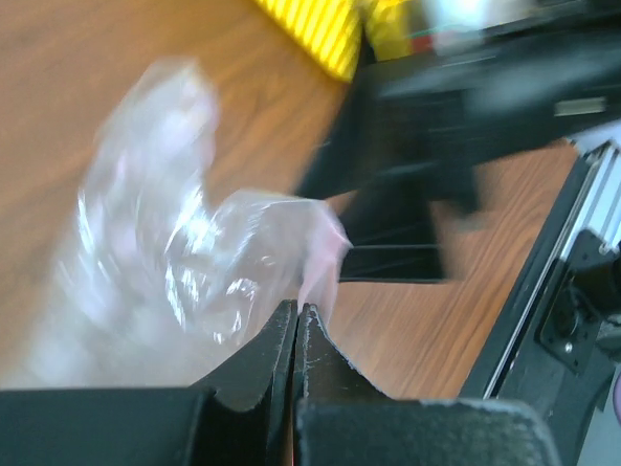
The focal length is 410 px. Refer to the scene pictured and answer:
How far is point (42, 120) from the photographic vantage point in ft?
1.228

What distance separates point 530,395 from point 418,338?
0.470 feet

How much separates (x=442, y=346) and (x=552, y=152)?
368 mm

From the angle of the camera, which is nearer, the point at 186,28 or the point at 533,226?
the point at 186,28

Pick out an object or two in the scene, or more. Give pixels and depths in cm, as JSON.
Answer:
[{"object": "bag", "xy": [180, 265], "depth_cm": 33.7}]

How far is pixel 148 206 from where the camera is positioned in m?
0.358

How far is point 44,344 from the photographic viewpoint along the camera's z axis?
12.34 inches

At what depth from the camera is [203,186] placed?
39.9 cm

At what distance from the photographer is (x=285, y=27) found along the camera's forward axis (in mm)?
508

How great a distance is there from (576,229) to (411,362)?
1.080 feet

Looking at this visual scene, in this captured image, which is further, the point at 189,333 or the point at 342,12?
the point at 342,12

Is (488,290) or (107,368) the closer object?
(107,368)

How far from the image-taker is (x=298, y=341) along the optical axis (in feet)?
0.352

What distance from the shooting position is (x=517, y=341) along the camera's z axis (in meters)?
0.452

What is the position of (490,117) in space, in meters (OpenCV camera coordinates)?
(0.070, -0.044, 0.156)

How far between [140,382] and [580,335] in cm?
47.8

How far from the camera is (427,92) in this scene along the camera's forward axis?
0.138 metres

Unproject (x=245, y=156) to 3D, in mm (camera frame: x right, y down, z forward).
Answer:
(-67, -79, 427)
